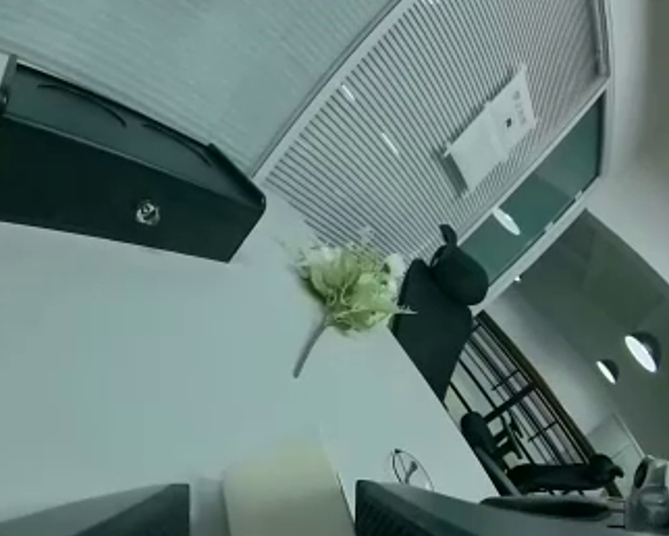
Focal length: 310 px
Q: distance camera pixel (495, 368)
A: Roughly 297.6 cm
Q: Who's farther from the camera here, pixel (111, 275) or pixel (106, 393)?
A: Pixel (111, 275)
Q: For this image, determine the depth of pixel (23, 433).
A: Roughly 7.6 cm
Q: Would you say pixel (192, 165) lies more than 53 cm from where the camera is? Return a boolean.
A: False
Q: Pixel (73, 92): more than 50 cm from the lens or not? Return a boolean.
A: False
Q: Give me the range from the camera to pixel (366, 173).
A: Roughly 113.2 cm
